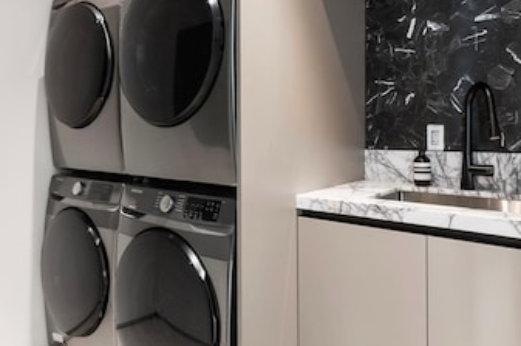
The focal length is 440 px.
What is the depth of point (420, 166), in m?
1.958
